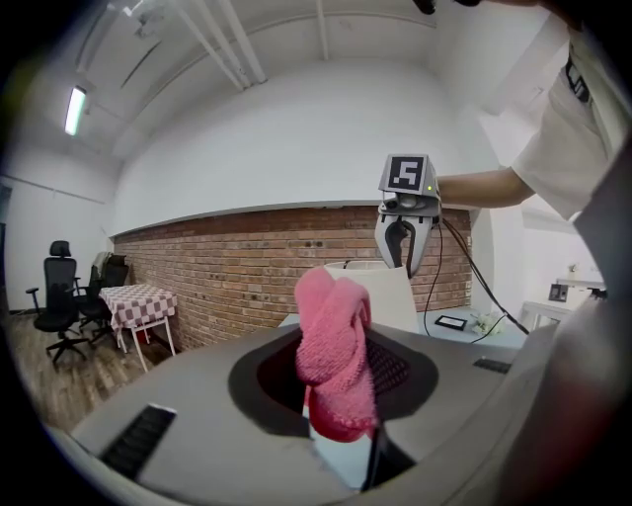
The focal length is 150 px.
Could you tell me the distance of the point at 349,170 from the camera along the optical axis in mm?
760

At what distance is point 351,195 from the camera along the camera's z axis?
75.3 centimetres

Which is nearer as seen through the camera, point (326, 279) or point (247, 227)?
point (326, 279)

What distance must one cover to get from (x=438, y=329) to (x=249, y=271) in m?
1.132

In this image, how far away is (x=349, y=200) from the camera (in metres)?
0.755

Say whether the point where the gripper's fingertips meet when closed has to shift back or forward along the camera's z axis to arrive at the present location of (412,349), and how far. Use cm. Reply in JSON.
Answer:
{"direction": "back", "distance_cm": 4.9}

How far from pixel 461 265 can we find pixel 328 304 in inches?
44.86

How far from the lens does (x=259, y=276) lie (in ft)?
3.008

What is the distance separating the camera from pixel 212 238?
3.201ft

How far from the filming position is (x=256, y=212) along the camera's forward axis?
0.944 meters

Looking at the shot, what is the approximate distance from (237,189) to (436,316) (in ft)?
4.680

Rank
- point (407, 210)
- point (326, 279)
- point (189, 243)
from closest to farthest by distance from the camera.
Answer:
point (326, 279)
point (407, 210)
point (189, 243)

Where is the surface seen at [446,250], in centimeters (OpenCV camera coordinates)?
(78.2, 0.6, 79.8)

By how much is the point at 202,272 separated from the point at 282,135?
1.160 meters

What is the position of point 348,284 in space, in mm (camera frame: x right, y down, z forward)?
(16, 23, 99)

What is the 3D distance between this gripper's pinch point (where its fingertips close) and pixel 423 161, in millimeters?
230

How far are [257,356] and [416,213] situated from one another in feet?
0.831

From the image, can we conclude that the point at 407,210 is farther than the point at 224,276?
No

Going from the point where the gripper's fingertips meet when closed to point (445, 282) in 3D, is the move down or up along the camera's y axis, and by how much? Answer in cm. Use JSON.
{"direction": "down", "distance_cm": 15.5}

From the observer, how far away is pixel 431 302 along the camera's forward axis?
790mm

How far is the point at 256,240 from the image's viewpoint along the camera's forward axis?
933 millimetres

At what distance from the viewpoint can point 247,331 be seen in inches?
35.59

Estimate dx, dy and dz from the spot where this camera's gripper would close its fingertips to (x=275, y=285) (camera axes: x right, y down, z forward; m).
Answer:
(-0.324, 0.172, 0.793)

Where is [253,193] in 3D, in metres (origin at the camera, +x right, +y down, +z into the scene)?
(-0.431, -0.341, 0.816)

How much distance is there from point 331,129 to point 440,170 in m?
0.721

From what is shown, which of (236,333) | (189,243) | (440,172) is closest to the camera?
(440,172)
